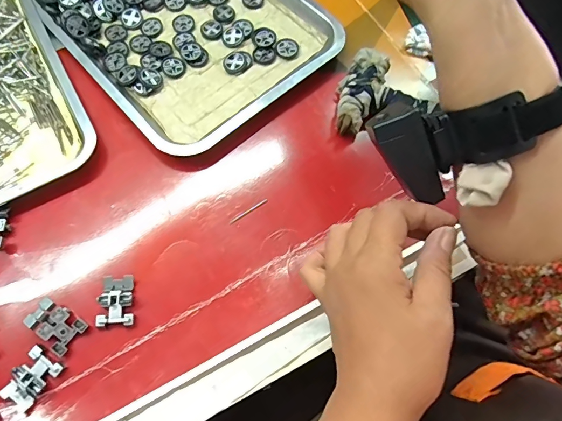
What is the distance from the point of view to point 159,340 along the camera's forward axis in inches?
13.26

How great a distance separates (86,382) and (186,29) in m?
0.401

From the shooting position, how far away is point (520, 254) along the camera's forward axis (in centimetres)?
26.3

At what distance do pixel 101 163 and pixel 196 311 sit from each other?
190mm

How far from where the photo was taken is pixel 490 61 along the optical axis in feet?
0.770

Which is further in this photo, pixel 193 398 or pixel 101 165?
pixel 101 165

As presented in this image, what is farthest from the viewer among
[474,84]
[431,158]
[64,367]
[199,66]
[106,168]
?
[199,66]

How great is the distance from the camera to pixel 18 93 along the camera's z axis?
421mm

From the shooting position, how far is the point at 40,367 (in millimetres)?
312

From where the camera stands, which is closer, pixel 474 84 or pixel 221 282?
pixel 474 84

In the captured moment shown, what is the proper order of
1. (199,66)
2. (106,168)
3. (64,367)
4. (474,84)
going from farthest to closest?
(199,66)
(106,168)
(64,367)
(474,84)

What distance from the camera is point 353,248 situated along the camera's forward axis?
0.874ft

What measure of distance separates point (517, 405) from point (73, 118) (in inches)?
18.74

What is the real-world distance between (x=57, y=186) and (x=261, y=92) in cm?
24.1

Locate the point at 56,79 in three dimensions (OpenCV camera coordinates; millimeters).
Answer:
(-250, -146, 418)

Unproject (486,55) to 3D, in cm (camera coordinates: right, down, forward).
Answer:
(11.6, -8.9, 23.4)

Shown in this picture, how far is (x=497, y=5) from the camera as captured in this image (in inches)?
9.39

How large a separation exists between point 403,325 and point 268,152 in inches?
9.48

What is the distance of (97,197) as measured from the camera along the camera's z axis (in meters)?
0.388

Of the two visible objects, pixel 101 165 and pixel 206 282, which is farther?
pixel 101 165

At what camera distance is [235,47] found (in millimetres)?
470

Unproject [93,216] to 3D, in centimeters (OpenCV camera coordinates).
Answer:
(-18.8, 0.6, 38.0)

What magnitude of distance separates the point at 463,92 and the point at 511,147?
0.143ft
